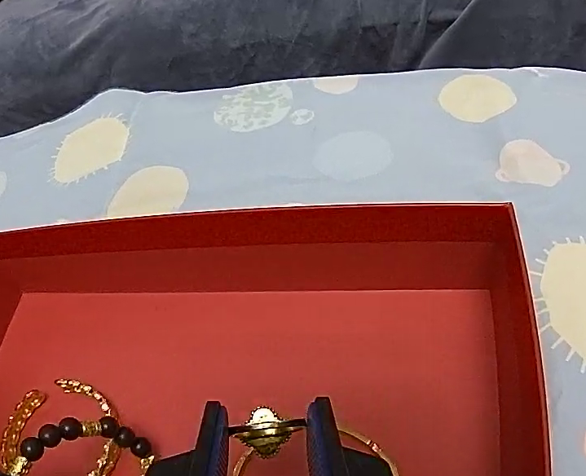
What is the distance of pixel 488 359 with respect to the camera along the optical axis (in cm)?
17.7

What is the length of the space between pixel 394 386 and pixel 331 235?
0.199 ft

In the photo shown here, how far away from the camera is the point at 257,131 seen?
0.982 ft

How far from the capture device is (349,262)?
196 millimetres

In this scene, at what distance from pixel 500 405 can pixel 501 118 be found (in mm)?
168

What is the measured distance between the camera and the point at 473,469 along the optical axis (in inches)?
5.97

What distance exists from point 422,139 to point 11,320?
9.53 inches

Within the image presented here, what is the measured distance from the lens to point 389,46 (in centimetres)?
68.1

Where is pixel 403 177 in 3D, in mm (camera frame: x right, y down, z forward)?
(56, -31, 253)

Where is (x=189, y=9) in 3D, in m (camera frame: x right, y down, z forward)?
(-0.147, -0.340, 0.681)

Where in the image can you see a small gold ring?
(264, 429)

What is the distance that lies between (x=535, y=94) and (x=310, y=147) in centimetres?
14.3

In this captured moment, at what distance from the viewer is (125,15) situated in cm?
70.2

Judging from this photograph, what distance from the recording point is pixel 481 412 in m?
0.164

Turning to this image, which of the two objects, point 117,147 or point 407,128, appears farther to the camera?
point 117,147

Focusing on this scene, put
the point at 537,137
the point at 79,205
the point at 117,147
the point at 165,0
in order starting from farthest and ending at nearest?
the point at 165,0, the point at 117,147, the point at 79,205, the point at 537,137

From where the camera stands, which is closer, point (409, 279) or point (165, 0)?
point (409, 279)

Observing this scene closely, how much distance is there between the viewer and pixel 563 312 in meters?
0.184
